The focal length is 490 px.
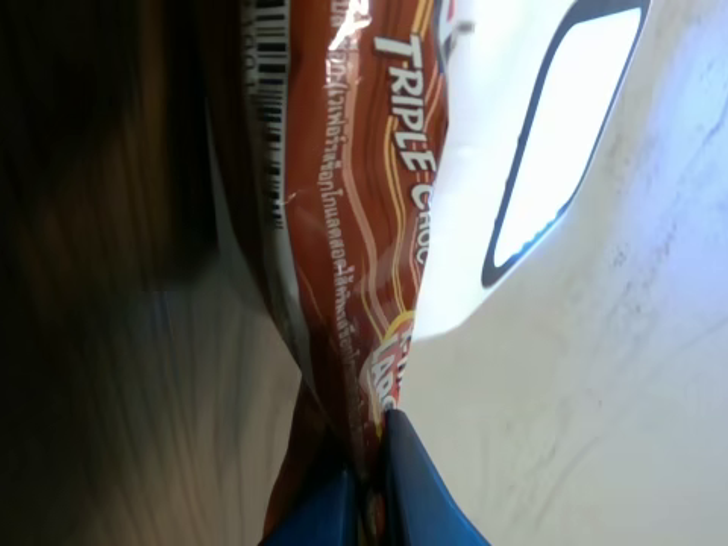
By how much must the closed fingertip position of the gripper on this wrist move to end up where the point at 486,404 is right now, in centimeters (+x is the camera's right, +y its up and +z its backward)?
(7.5, -4.5, -20.3)

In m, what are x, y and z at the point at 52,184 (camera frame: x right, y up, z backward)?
(-0.046, 0.013, -0.071)

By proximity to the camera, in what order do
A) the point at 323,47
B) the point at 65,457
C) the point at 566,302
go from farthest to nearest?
the point at 566,302
the point at 65,457
the point at 323,47

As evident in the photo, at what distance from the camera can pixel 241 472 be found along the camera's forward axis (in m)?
0.188

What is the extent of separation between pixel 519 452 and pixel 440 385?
0.069 meters

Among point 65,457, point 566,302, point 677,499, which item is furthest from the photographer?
point 677,499

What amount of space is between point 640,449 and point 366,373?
0.892ft

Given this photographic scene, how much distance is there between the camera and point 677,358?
0.242 m

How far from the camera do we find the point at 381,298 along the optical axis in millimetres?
76

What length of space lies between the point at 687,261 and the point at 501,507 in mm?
222

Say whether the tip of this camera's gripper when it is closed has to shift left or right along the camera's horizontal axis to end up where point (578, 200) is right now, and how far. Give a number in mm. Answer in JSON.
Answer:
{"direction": "right", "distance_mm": 95}

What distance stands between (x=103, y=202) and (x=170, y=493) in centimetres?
9.4

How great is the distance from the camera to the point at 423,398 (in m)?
0.310

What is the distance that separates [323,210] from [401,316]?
2.3cm

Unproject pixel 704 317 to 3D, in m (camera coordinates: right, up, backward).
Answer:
(0.156, -0.021, -0.227)

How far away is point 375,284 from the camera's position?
0.075m

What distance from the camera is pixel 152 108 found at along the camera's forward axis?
8.5 centimetres

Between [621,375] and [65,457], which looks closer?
[65,457]

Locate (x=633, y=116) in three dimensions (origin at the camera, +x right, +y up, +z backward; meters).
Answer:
(0.105, 0.061, -0.192)

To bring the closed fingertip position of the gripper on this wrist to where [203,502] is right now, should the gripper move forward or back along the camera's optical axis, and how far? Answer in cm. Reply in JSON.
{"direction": "forward", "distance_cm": 6.8}

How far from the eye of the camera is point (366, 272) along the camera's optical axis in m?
0.073

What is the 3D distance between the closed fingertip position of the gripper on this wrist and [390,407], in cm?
1.9

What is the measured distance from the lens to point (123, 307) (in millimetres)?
94

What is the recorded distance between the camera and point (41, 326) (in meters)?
0.077

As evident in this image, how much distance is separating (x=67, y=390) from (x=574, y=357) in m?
0.240

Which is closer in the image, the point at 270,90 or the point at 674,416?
the point at 270,90

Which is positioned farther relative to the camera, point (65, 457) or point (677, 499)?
point (677, 499)
